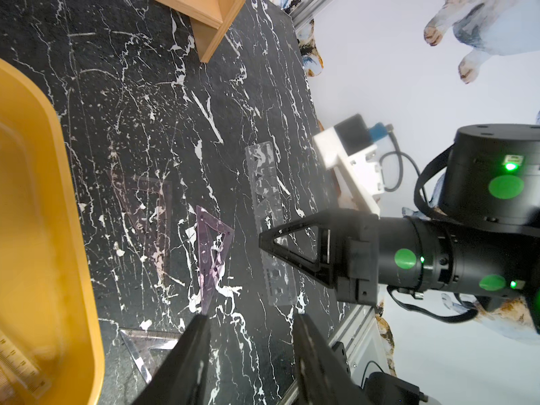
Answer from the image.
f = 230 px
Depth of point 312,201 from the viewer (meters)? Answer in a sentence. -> The z-distance from the camera to point 312,201 is 0.501 m.
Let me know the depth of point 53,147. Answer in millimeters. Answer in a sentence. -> The camera sees point 53,147 at a depth of 144 mm.
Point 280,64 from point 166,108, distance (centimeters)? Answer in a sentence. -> The distance of point 280,64 from point 166,108 is about 33.0 cm.
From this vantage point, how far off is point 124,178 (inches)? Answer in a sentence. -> The range from the camera to point 124,178 is 9.0 in.
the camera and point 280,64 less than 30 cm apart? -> No.
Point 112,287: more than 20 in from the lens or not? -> No.
